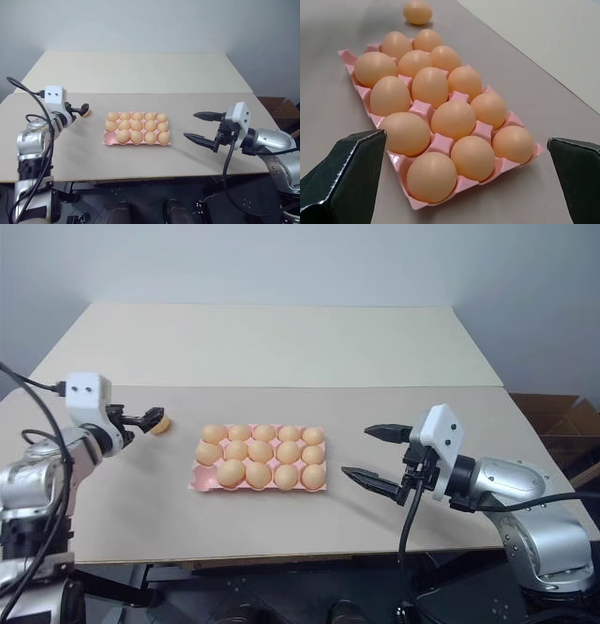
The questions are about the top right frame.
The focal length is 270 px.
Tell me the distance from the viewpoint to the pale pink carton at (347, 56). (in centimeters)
32.3 centimeters
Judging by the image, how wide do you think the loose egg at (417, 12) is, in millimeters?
49 millimeters
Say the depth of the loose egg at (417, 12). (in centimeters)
43.2 centimeters
